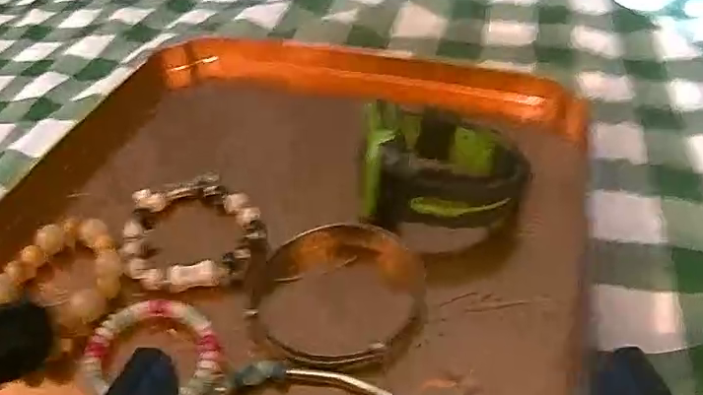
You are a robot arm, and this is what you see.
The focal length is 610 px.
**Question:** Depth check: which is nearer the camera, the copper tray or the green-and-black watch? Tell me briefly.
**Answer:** The copper tray is in front.

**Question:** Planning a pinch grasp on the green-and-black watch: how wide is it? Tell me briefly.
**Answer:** I'd put it at 6.6 centimeters.

